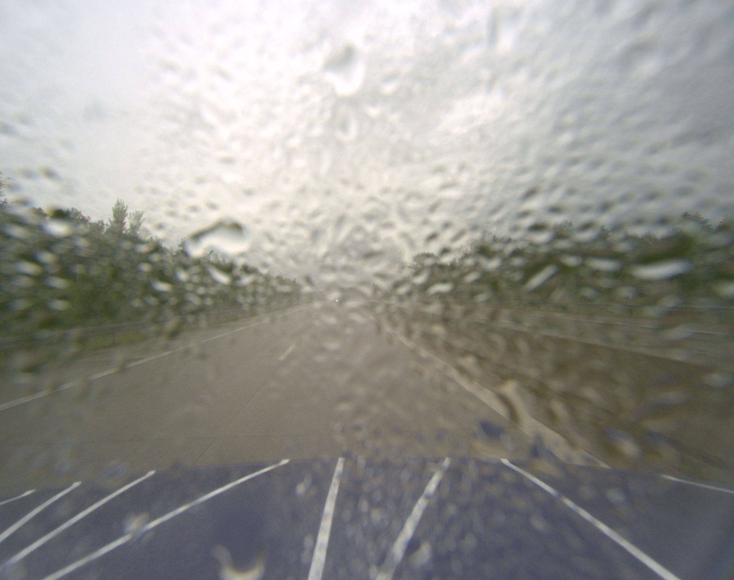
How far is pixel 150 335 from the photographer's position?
15.2m

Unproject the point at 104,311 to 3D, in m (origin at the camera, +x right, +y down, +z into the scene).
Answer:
(-12.47, 1.03, 14.01)

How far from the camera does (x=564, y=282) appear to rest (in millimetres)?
29317

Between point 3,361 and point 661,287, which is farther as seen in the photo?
point 661,287

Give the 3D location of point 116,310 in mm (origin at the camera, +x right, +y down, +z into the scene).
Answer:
(-12289, 990, 14523)

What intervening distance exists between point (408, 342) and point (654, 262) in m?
19.8

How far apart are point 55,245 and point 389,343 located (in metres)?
81.1

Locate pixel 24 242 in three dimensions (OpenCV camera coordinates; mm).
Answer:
(-12331, -1717, 10471)

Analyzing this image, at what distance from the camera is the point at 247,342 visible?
38.8 ft

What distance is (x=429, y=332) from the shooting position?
466 inches

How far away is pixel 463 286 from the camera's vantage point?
50734 mm

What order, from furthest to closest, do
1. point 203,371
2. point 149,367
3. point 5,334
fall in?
point 5,334, point 149,367, point 203,371

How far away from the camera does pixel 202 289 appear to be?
26587 millimetres

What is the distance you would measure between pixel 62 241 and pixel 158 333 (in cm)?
6924

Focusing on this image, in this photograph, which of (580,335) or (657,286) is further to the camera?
(657,286)

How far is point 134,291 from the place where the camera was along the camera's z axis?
16.8 metres

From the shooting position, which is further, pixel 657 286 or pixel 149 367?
pixel 657 286

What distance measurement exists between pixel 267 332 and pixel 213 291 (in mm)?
14739

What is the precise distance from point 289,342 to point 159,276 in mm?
13517

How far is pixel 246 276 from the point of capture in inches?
1530

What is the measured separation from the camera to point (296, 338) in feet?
41.7

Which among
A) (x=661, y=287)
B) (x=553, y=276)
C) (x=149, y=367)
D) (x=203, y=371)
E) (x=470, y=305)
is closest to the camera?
(x=203, y=371)

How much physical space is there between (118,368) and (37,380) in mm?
1512
